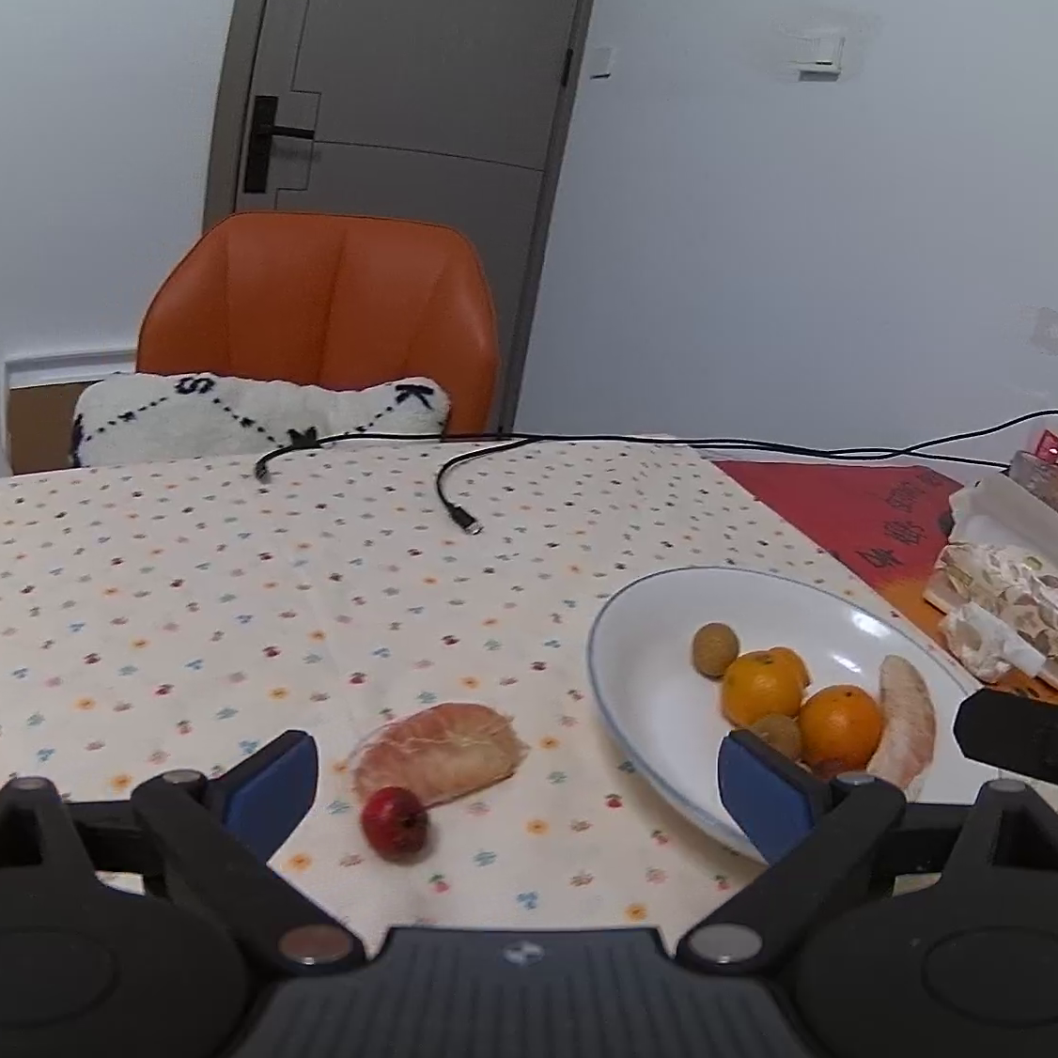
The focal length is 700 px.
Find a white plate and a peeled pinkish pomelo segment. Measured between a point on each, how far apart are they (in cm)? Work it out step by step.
White plate: at (661, 711), depth ≈ 31.7 cm
Peeled pinkish pomelo segment: at (452, 750), depth ≈ 26.4 cm
Offset across the image ≈ 9.1 cm
Depth offset = 31.7 - 26.4 = 5.3 cm
Distance = √(offset across the image² + depth offset²) = √(9.1² + 5.3²) = 10.5 cm
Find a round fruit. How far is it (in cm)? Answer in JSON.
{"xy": [760, 686], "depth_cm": 30.0}
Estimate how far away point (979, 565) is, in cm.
44.5
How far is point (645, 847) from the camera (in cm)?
25.5
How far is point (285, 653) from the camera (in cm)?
31.7
